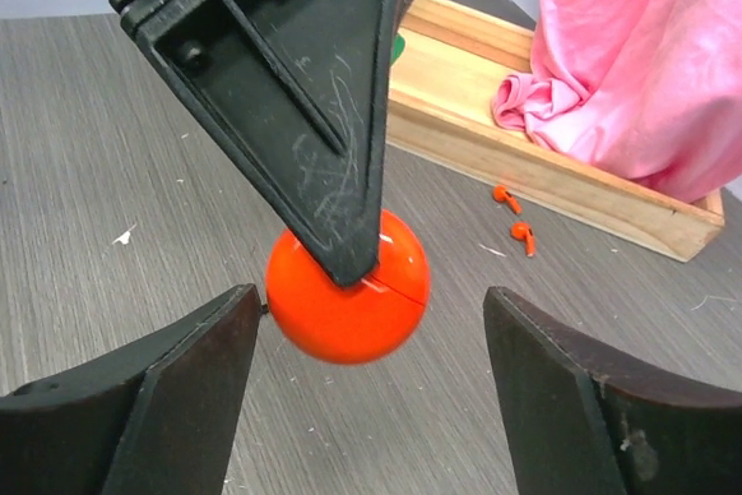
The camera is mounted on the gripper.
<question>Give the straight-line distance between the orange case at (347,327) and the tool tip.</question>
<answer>roughly 0.012 meters</answer>
